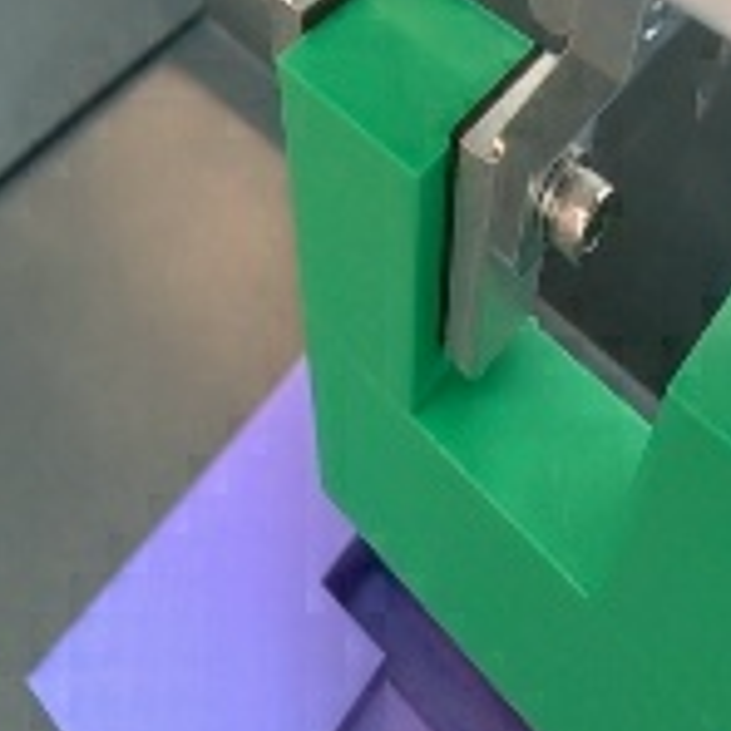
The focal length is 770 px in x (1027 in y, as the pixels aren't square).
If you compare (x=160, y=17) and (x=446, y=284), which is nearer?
(x=446, y=284)

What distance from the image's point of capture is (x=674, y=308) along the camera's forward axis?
1.237ft

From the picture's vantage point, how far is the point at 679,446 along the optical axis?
0.10 metres

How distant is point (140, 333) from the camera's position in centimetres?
42.6

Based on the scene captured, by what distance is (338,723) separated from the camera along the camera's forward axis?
0.933ft

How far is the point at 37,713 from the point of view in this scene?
0.34m

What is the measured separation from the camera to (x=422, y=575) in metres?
0.18

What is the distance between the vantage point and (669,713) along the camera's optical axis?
0.13 m

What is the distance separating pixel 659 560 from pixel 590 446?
3.3 cm

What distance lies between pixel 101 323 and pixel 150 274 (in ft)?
0.12

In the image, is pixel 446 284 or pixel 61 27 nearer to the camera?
pixel 446 284

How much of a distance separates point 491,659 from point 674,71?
0.759 ft

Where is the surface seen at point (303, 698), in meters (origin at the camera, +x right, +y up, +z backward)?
(-0.023, -0.095, -0.288)

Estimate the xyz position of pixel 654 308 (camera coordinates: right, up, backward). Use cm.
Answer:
(14.5, 2.1, -38.6)

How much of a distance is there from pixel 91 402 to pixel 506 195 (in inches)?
13.25

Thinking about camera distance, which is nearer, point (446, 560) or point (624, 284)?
point (446, 560)

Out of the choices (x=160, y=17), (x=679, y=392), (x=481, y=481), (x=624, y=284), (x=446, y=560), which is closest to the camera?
(x=679, y=392)

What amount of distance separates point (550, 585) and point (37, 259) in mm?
388

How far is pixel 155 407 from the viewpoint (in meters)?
0.41

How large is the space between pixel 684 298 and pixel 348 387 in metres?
0.26

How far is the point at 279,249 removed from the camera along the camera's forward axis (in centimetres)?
45.3

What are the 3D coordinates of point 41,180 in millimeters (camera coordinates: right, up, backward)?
(-197, 85, -474)

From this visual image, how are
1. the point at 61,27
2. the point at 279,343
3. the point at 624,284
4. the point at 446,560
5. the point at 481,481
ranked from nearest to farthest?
1. the point at 481,481
2. the point at 446,560
3. the point at 624,284
4. the point at 279,343
5. the point at 61,27
